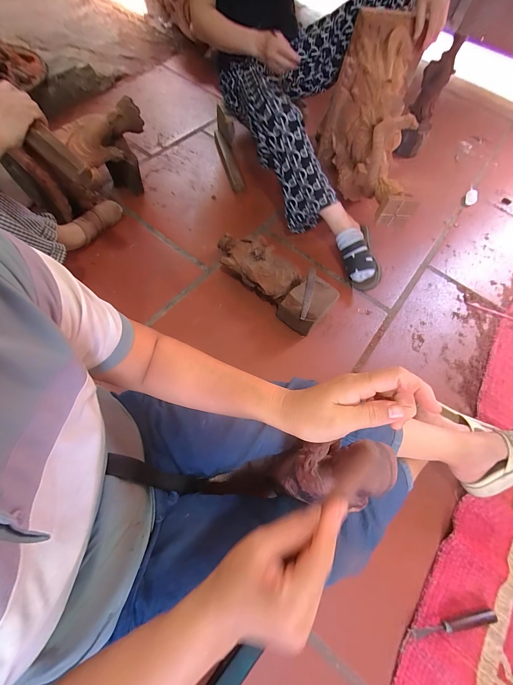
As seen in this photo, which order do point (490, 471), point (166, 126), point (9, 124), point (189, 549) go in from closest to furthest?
point (189, 549) → point (9, 124) → point (490, 471) → point (166, 126)

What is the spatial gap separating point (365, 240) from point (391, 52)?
1.654 feet

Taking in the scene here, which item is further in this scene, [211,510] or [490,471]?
[490,471]

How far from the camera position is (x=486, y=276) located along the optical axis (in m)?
0.93

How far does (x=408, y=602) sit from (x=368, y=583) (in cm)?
7.4

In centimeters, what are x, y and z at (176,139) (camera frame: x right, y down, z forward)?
(-32.0, -81.0, 108.4)

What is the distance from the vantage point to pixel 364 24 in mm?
783

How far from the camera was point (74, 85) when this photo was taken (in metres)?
1.08

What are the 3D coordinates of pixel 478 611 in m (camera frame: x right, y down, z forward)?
(0.436, 0.528, 0.533)

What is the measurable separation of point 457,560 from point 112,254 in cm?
114.7

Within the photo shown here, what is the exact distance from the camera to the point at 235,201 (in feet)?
3.23

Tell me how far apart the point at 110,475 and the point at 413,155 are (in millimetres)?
1528

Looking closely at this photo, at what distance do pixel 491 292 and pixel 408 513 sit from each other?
0.77m

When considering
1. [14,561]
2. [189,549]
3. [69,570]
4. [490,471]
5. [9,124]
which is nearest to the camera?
[14,561]

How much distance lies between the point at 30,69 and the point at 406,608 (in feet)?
6.10

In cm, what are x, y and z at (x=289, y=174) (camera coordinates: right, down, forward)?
(9.5, -47.9, 77.6)

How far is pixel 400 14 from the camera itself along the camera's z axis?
2.485 ft

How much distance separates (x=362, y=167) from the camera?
81.0 cm

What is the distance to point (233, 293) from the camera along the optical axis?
78.7 cm

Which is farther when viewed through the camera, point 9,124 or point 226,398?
point 9,124

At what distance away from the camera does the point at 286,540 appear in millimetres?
220

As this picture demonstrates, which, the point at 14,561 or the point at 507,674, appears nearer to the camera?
the point at 14,561

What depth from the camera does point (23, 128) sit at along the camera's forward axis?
484mm
